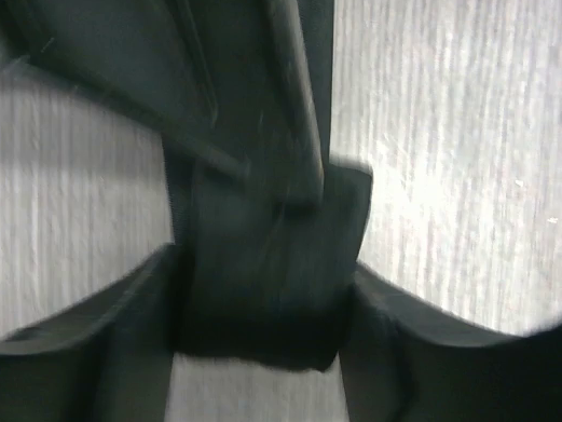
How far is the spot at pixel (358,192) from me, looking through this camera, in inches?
Looks like 4.9 inches.
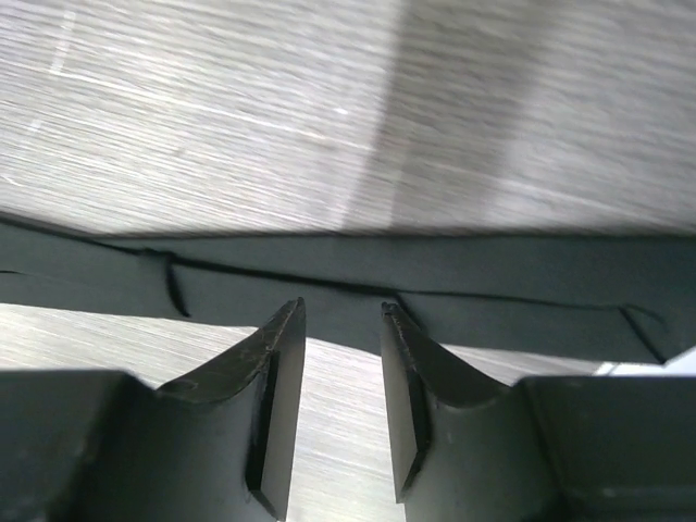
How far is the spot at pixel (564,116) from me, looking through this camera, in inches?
Looks like 5.1 inches.
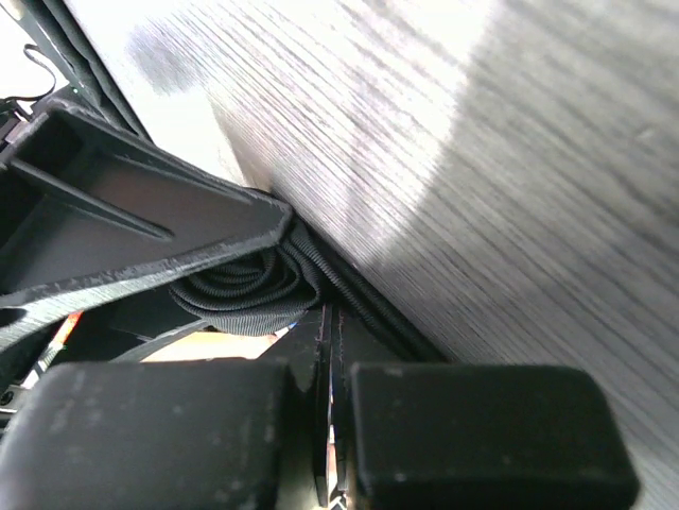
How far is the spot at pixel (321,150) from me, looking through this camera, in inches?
Looks like 3.4 inches.
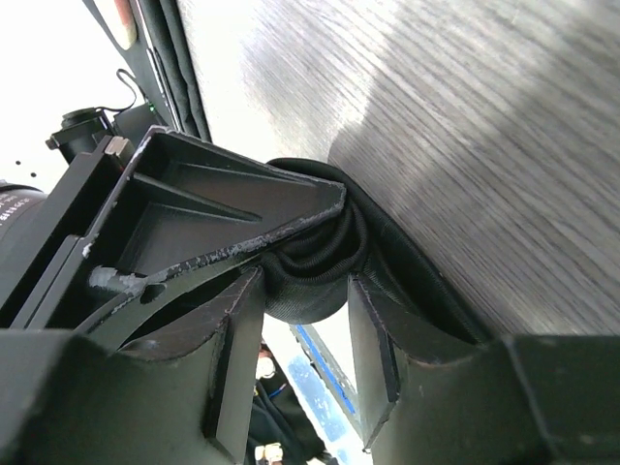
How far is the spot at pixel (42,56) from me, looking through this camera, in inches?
Looks like 25.7 inches.
